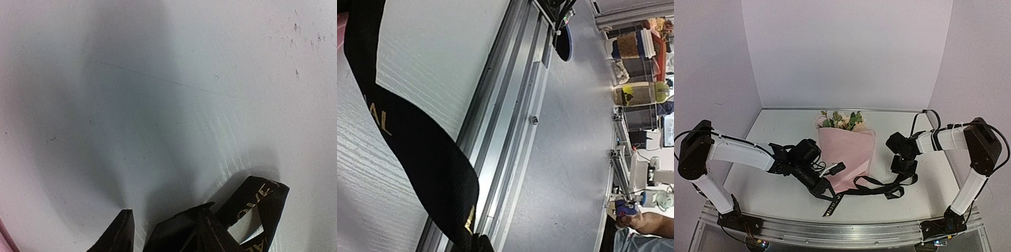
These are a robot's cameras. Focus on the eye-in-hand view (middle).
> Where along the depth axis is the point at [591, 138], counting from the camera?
50.2 cm
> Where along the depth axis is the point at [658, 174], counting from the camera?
83.4 cm
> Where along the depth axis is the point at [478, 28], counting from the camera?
24.8 cm
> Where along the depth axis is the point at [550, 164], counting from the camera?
33.2 cm
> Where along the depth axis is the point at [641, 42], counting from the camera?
61.6 cm
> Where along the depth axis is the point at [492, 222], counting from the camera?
23.5 cm
